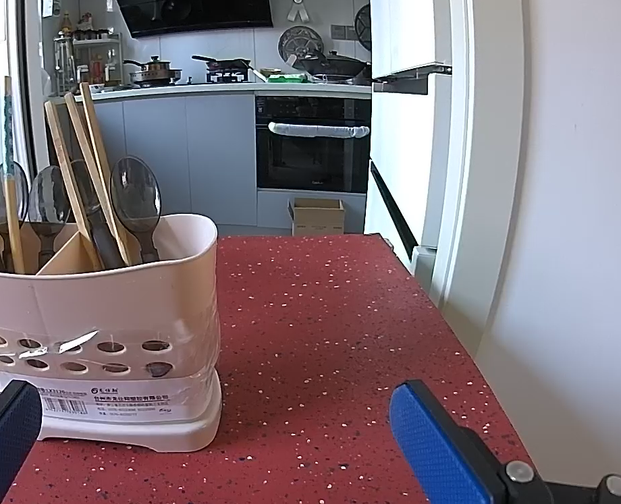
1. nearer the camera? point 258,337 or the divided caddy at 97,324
divided caddy at 97,324
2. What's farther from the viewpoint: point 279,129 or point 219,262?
point 279,129
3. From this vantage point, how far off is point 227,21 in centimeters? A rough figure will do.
210
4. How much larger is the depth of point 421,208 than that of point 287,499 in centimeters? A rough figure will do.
45
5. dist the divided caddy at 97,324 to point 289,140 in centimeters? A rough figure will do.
181
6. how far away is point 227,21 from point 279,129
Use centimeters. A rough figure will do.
86
